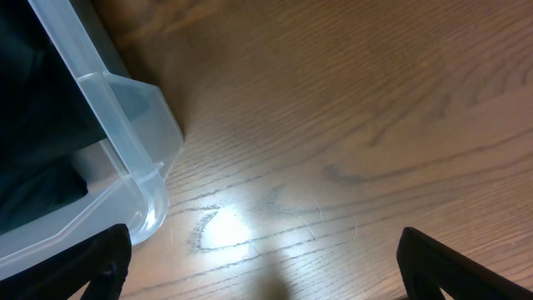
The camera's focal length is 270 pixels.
In gripper-forward terms, how far away is the container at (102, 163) from the tips (mm)? Roughly is fine. Digits only.
=> 169
Does the container appear on the left or right relative to the tool tip?
=> left
